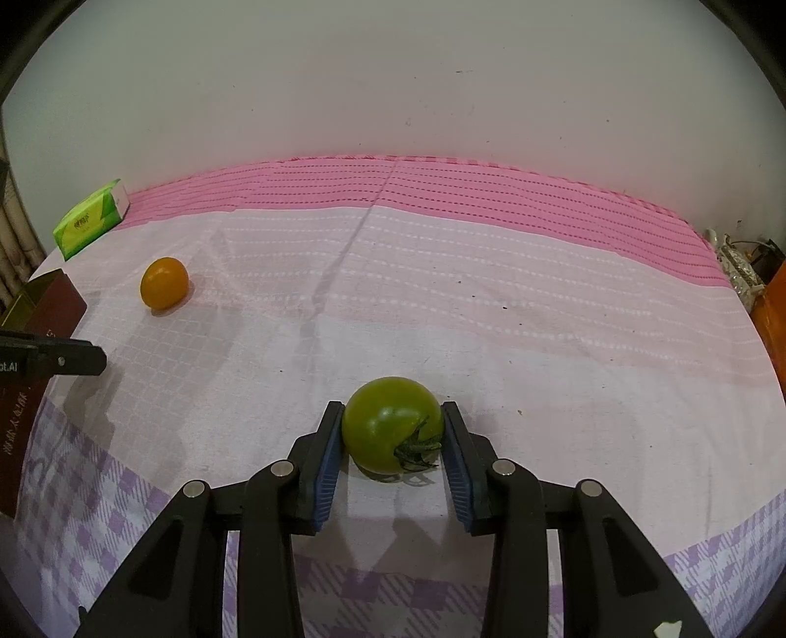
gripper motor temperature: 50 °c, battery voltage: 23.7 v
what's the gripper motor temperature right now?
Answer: 50 °c
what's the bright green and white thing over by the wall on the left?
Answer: it's a small box-shaped packet with printing on it.
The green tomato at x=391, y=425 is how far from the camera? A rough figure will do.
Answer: ~4 inches
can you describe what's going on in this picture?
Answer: a black two-fingered gripper is holding a green tomato over a table covered with a pink, white and purple patterned cloth. a small orange fruit, a green packet and a dark red open box are off to the left. there's a plain pale wall behind the table.
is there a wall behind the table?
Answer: yes, there's a plain pale wall behind it.
